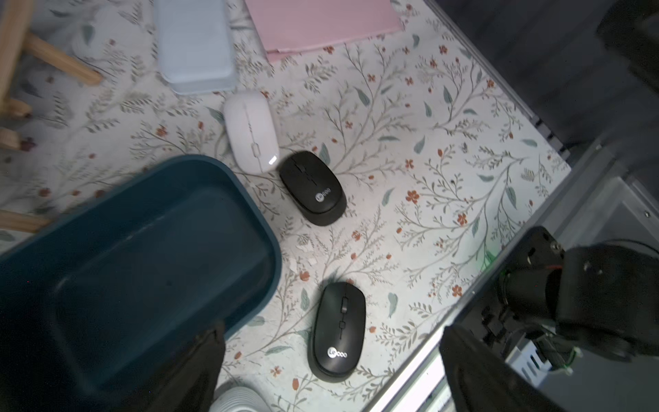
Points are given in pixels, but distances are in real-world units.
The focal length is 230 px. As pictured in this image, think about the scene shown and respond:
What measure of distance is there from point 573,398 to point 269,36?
599mm

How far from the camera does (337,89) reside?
0.34 m

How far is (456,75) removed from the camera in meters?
0.38

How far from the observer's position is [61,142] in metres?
0.28

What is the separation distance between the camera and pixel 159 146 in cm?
29.1

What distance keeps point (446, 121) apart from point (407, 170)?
105 mm

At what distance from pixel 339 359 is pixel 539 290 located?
0.745 ft

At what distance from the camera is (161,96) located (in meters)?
0.31

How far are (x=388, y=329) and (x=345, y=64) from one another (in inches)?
13.99

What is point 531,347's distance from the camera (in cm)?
29.5

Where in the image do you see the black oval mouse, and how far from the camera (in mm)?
(338, 321), 250 mm

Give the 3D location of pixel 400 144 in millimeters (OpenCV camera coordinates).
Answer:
(105, -84, 338)

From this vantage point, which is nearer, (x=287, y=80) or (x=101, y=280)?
(x=101, y=280)

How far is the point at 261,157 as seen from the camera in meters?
0.28

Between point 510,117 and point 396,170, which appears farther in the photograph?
point 510,117

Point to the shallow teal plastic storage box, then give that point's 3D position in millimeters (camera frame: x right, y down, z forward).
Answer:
[142,267], at (-206, 64, 256)

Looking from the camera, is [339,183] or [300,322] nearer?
[300,322]

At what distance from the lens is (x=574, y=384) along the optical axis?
0.962 ft

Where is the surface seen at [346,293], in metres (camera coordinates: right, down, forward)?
(0.021, 0.094, 0.264)
